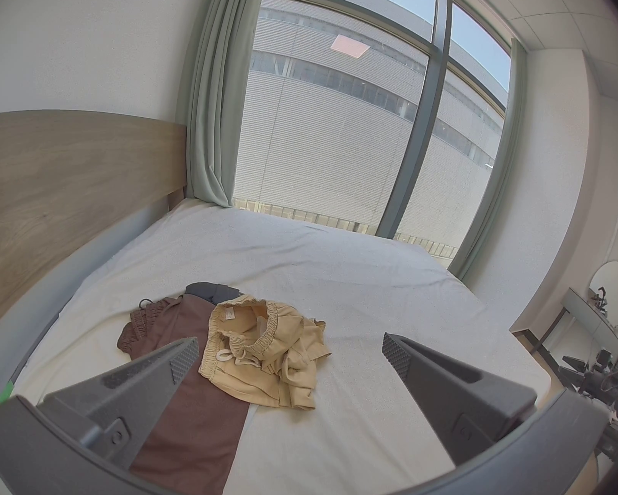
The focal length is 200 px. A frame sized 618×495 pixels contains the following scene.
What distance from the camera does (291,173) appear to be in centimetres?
135.7

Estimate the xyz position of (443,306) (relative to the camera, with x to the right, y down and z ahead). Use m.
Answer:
(0.671, 0.294, 0.874)

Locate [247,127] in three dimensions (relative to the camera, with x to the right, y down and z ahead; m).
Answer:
(-0.389, -0.795, 1.133)

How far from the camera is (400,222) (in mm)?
1587

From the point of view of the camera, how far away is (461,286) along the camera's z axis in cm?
118.3

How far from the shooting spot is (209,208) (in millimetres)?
1091

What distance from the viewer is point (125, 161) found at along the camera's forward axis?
50.7 centimetres

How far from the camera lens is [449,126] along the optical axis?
51.76 inches

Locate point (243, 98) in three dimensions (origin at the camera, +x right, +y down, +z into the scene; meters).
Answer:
(-0.368, -0.877, 0.943)

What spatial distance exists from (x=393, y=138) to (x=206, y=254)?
1.559m

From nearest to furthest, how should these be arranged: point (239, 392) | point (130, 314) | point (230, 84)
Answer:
point (239, 392) → point (130, 314) → point (230, 84)

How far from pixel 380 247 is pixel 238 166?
3.721ft

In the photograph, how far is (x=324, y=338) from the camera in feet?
1.766

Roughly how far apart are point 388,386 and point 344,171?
4.473ft

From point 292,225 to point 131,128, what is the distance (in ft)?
3.238

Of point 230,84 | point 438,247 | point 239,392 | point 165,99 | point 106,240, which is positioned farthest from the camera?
point 438,247

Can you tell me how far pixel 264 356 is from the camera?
14.01 inches

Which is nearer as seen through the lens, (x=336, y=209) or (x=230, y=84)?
(x=230, y=84)

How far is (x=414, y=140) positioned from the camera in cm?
136.9

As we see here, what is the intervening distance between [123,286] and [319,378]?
0.591 meters

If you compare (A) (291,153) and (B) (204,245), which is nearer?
(B) (204,245)

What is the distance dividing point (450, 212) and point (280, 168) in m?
1.619

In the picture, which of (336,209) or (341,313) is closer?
(341,313)
